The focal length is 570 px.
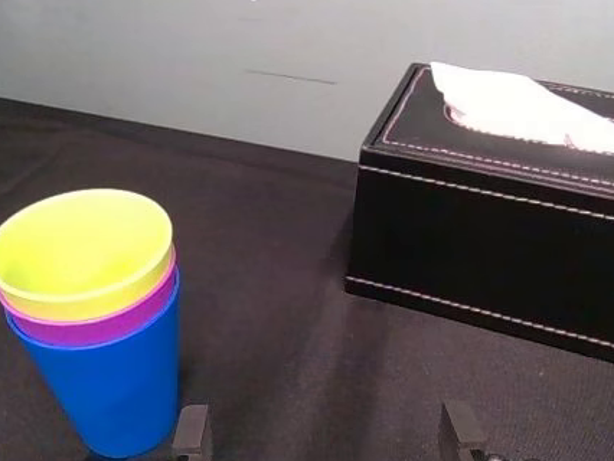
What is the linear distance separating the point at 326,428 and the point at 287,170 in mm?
230

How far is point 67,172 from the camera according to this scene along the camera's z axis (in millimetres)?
430

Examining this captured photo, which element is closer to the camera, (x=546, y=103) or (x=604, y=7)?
(x=546, y=103)

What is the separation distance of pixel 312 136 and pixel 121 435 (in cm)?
56.6

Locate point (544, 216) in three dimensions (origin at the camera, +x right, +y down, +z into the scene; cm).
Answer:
(10.8, -0.6, 26.3)

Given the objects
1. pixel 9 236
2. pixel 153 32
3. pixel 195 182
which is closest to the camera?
pixel 9 236

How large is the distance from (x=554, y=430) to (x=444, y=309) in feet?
0.267

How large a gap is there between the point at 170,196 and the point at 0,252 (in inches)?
8.49

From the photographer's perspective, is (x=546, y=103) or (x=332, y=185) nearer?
(x=546, y=103)

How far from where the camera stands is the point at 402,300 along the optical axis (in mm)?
322

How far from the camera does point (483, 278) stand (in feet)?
0.966

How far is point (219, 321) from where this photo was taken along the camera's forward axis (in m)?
0.311

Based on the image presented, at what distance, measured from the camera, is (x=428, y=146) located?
28.0 centimetres

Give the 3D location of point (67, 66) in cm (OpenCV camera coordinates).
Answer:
(-34.9, -23.8, 81.7)

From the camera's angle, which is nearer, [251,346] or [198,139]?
[251,346]

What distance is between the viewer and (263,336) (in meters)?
0.303

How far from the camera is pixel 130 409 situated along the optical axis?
0.219 meters

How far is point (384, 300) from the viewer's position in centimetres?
32.6

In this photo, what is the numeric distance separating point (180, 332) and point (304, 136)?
0.488 m

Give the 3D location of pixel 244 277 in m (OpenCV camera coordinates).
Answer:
(-0.038, 0.028, 0.340)

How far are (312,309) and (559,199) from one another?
0.141 metres

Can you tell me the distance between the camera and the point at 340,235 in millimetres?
377

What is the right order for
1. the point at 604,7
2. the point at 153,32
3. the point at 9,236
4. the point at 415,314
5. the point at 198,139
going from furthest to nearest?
the point at 153,32
the point at 604,7
the point at 198,139
the point at 415,314
the point at 9,236
